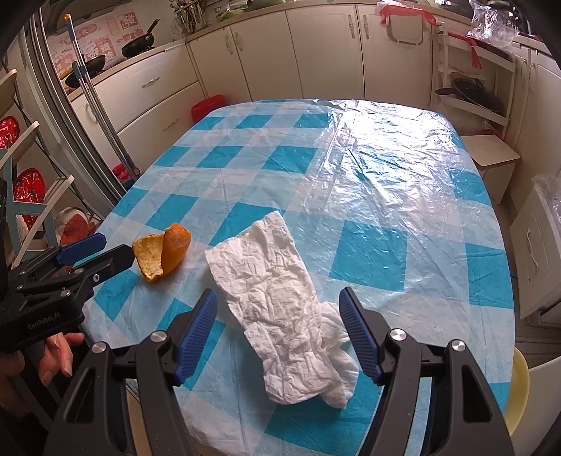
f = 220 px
What is the true 3D distance from the tissue located at column 278, row 302 to the orange peel located at column 167, row 252 in centimetres? 10.1 cm
How far into the scene is the orange peel located at column 167, row 252, counting from the camera in centimetres? 16.3 cm
camera to the surface at column 305, row 278 distance pls
Use centimetres. 14.1 cm
what is distance between the surface at column 240, row 93 and the surface at column 228, row 147
Use centimetres. 125.1 cm
